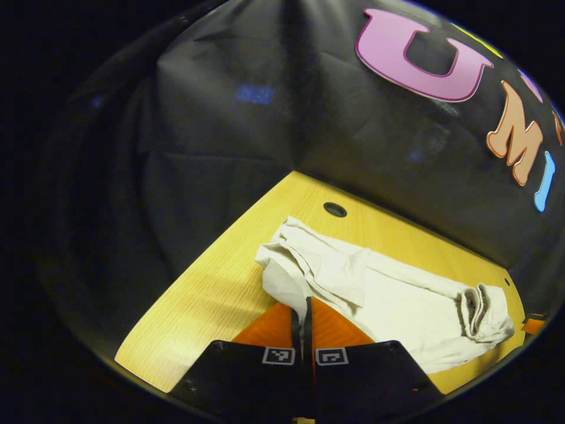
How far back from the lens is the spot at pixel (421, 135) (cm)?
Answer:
30.2 cm.
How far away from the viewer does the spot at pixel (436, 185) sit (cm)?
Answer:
35.6 cm.
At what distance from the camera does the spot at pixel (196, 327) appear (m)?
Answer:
0.121 m.
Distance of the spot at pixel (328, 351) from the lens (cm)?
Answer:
6.0 cm.
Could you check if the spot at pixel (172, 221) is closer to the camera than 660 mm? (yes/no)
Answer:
Yes.
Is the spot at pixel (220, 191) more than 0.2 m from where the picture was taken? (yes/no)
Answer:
Yes.
